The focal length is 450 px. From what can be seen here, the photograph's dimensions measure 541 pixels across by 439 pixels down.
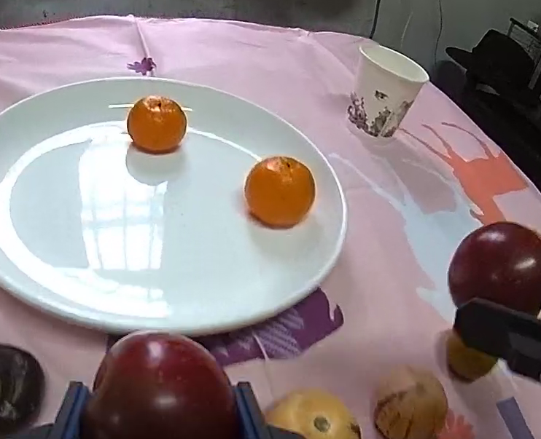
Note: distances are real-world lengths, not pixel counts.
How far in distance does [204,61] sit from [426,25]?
1064mm

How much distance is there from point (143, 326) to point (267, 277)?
0.098 metres

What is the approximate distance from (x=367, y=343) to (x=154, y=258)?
0.137 metres

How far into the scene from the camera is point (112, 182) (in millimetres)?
293

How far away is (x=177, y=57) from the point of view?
0.460 m

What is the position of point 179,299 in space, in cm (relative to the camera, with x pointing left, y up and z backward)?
(4.9, -4.3, -23.7)

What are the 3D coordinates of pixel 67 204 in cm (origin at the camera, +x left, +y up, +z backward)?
(12.8, 1.2, -26.6)

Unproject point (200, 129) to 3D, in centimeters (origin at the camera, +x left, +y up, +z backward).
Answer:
(5.6, 7.4, -36.3)

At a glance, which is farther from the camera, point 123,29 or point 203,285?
point 123,29

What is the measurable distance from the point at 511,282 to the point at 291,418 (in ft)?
0.351

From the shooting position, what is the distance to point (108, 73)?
1.338ft

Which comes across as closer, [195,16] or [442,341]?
[442,341]

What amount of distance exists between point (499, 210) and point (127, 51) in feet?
1.364

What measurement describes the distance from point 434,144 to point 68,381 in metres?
0.436

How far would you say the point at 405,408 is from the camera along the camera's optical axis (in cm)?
20.5

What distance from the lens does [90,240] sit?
0.821 feet

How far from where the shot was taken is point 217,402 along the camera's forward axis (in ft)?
0.319

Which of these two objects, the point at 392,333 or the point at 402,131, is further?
the point at 402,131

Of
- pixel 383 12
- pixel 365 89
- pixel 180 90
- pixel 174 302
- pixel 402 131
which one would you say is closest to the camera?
pixel 174 302

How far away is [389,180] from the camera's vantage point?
15.70 inches

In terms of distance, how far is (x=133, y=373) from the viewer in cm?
9.1

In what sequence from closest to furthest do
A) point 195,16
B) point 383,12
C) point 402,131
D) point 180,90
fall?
1. point 180,90
2. point 402,131
3. point 195,16
4. point 383,12

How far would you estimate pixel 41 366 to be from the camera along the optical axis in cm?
18.7
